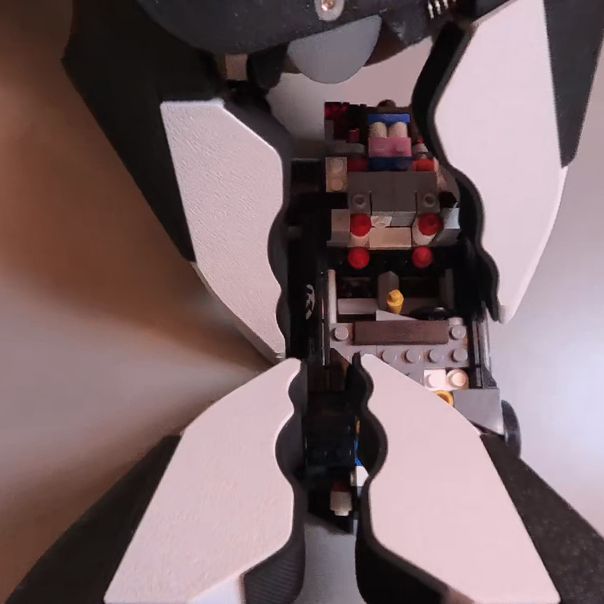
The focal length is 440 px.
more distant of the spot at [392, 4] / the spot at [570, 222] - the spot at [570, 222]
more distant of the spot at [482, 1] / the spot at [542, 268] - the spot at [542, 268]
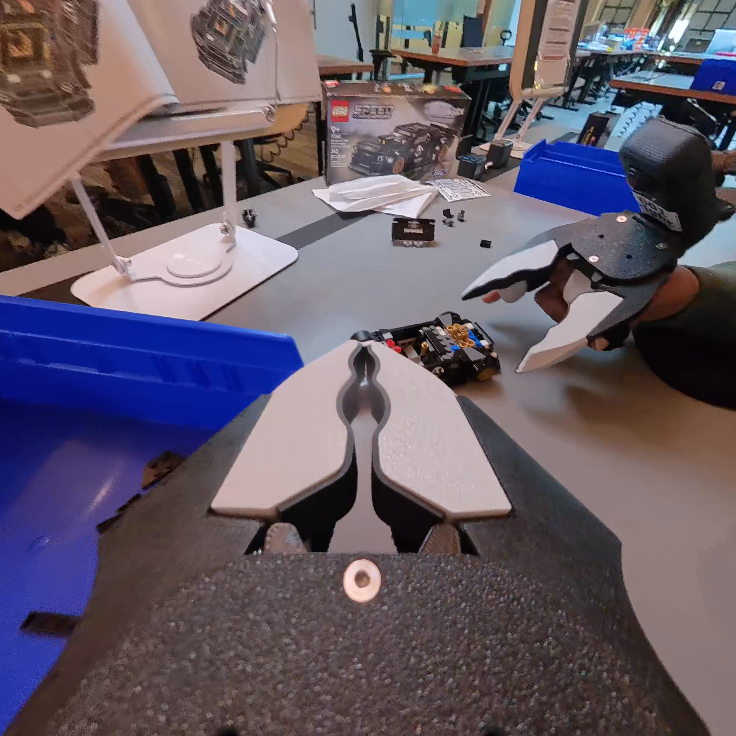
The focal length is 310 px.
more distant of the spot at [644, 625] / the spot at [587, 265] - the spot at [587, 265]
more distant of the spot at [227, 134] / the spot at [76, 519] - the spot at [227, 134]
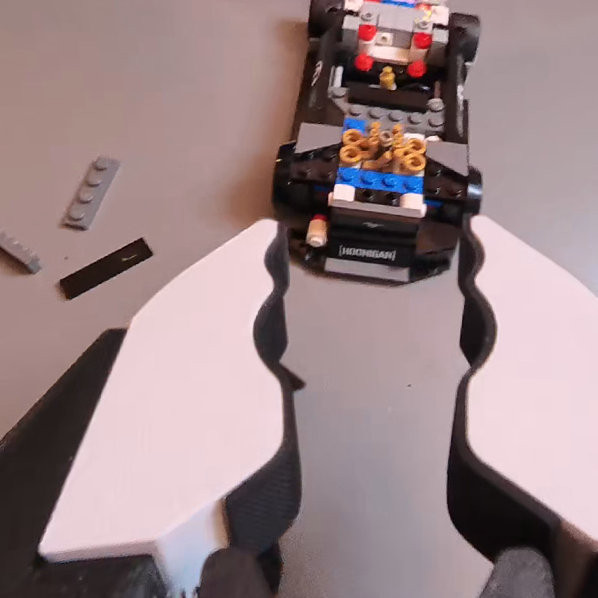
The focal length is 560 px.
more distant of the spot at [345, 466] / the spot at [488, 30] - the spot at [488, 30]
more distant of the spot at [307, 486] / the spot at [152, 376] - the spot at [307, 486]
